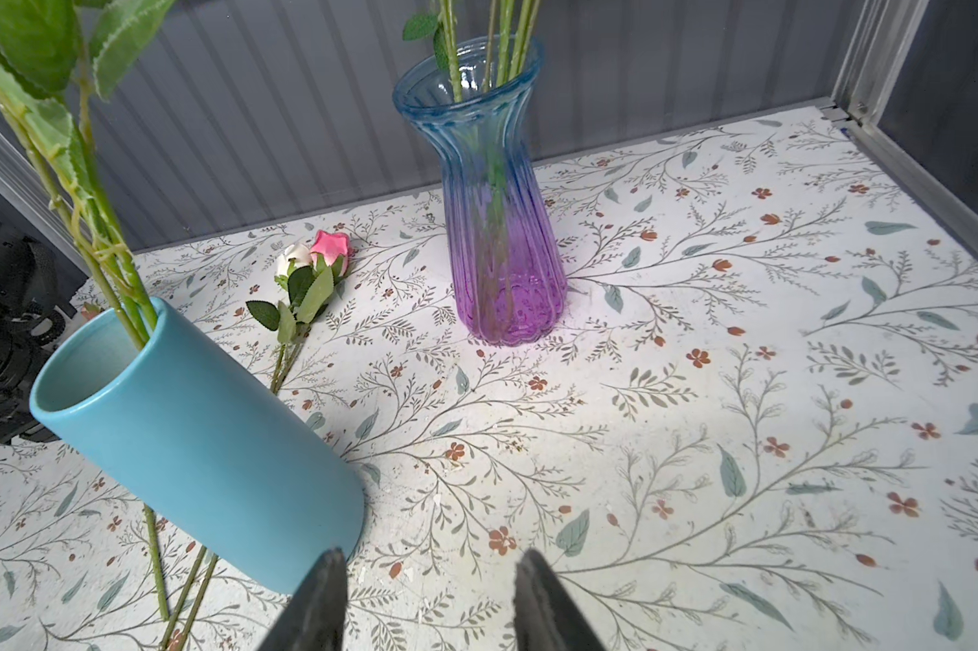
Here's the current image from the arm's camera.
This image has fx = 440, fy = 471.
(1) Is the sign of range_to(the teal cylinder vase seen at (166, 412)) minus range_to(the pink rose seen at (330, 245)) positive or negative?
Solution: Negative.
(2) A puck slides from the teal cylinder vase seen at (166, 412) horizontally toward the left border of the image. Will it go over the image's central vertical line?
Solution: No.
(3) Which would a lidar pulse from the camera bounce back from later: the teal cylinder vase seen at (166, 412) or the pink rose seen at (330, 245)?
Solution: The pink rose.
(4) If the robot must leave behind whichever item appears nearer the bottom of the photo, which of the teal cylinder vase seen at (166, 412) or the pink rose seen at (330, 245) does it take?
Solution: The pink rose.
